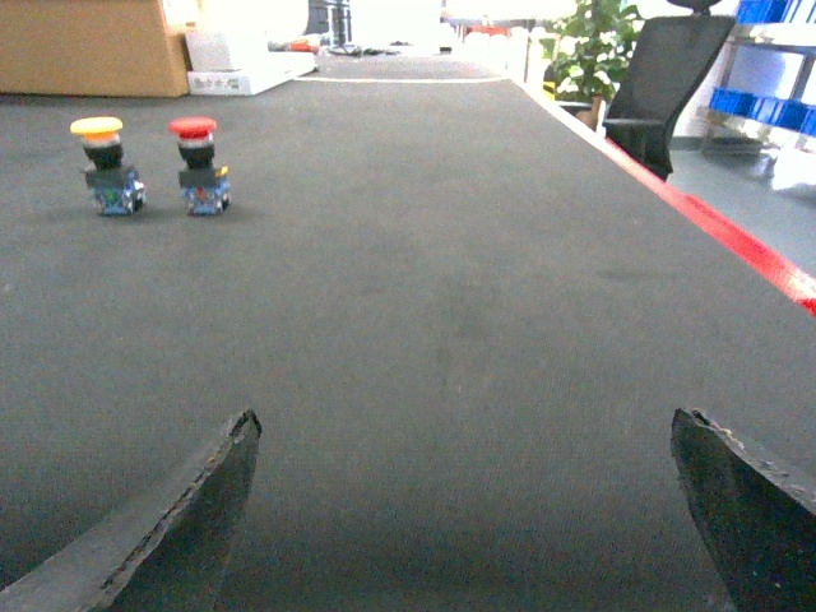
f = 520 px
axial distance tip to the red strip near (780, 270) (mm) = 278
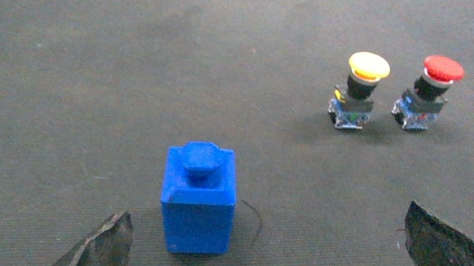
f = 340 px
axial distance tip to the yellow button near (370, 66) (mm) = 237
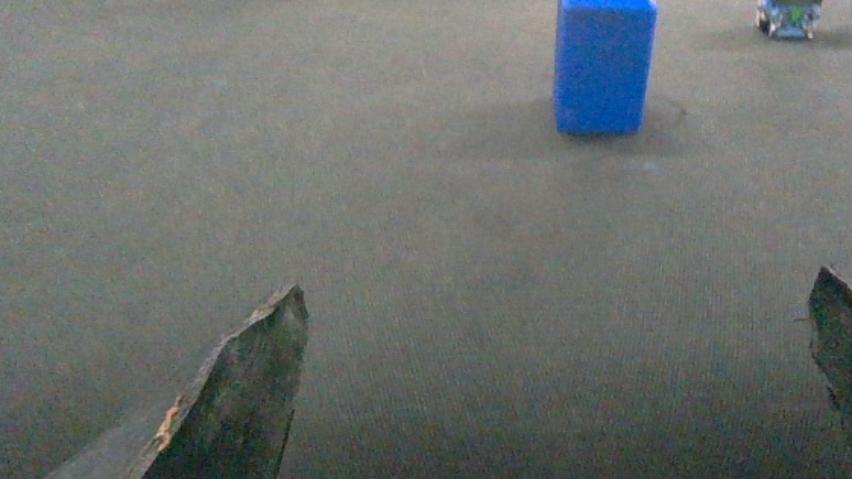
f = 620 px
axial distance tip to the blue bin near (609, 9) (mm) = 220
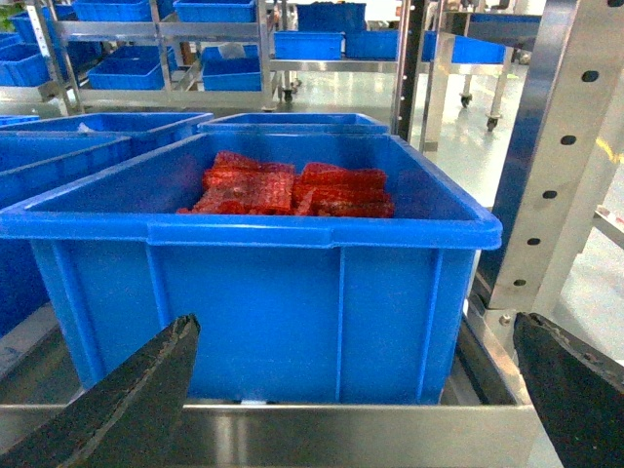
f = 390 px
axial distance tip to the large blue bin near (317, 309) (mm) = 144
